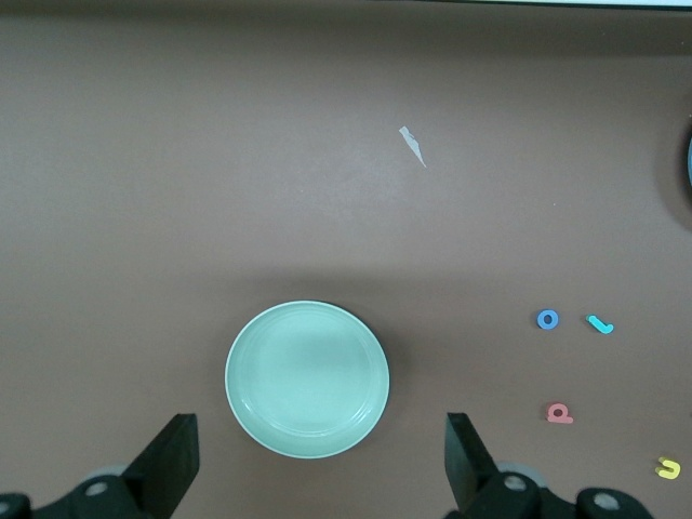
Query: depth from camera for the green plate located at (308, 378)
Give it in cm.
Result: Close to 52.3 centimeters.
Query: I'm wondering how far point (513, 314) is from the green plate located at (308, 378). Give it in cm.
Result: approx 26.5 centimeters
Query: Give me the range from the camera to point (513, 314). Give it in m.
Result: About 0.514 meters from the camera.
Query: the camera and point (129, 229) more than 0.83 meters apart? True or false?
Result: false
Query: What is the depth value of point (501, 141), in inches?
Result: 19.4 inches, roughly.
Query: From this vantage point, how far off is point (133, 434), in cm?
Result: About 54.1 centimeters.
